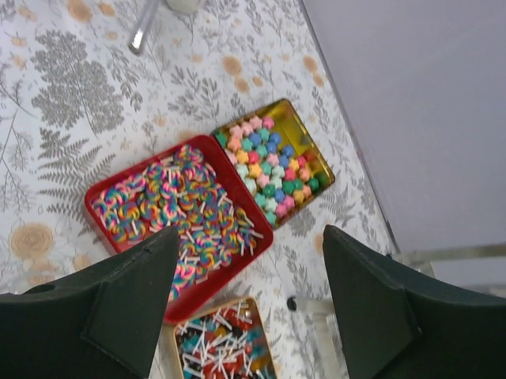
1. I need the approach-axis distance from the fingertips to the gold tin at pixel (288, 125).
Close to 0.369 m.
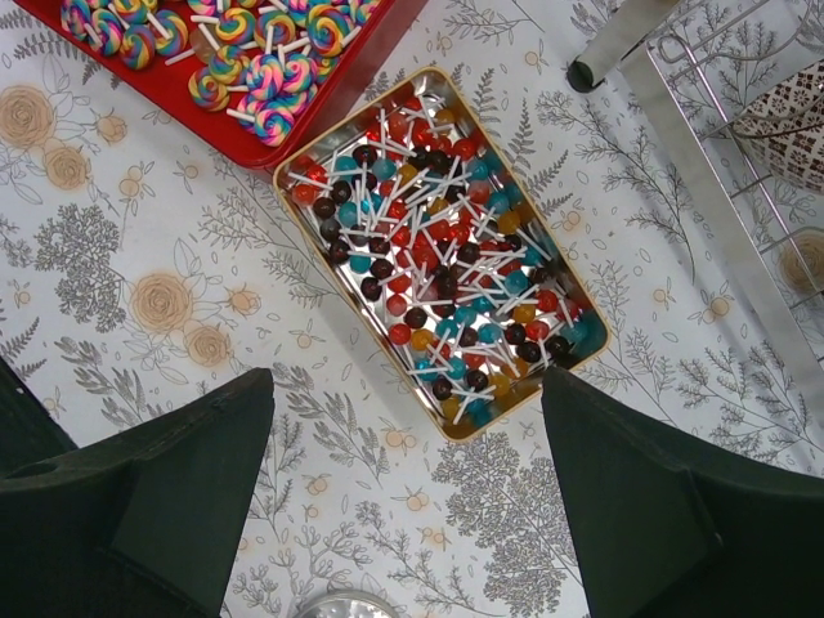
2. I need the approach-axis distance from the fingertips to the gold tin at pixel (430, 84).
Close to 0.213 m.
